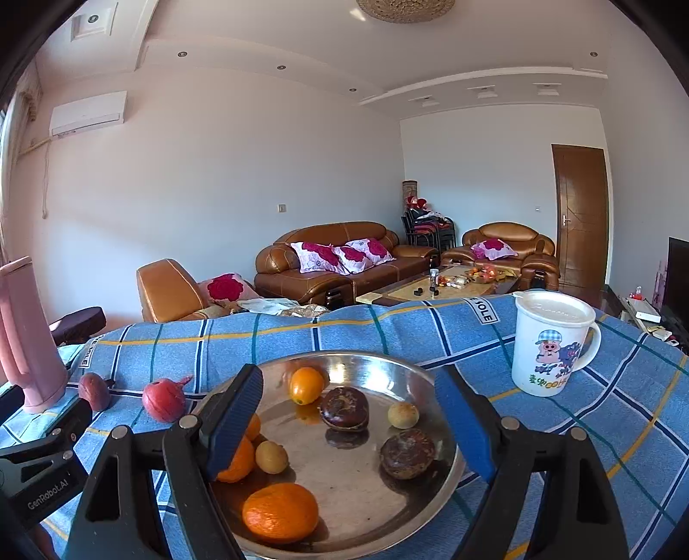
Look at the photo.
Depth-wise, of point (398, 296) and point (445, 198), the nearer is point (398, 296).
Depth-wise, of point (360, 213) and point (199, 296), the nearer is point (199, 296).
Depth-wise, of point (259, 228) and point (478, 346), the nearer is point (478, 346).
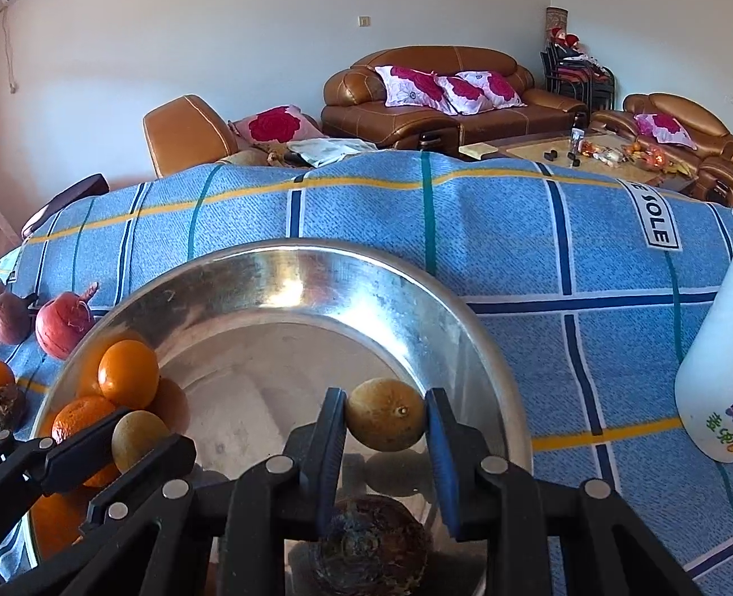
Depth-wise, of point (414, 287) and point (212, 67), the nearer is point (414, 287).
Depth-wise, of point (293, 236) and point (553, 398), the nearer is point (553, 398).
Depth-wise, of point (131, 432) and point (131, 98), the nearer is point (131, 432).
